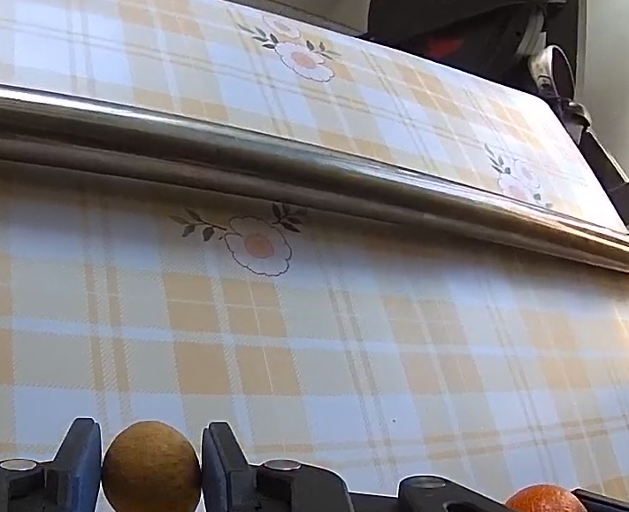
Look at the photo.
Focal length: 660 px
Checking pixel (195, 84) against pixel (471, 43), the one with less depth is pixel (195, 84).
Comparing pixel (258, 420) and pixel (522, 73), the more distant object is pixel (522, 73).
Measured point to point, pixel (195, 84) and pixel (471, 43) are 37.6 inches apart.
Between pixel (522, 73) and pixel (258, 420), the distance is 40.6 inches.
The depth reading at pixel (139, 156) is 9.5 inches.
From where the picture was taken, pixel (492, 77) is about 43.9 inches away.
